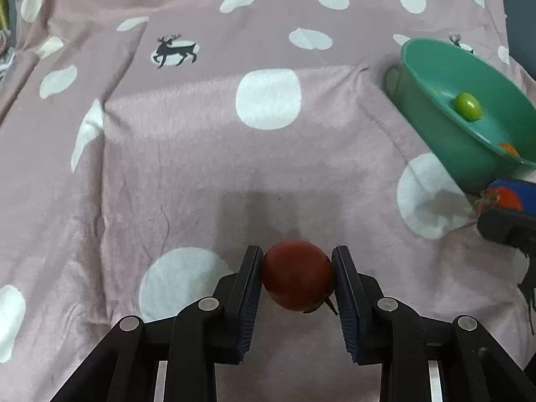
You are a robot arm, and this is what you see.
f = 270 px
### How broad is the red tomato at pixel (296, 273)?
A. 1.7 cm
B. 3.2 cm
B

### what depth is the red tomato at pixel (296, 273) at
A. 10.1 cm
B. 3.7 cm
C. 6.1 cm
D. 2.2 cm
A

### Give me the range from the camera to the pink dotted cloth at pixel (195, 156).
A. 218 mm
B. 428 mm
A

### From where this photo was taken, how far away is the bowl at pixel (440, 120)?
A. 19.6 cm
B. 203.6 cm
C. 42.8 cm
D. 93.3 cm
A

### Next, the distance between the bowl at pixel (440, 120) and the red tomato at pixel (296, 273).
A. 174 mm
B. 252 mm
A

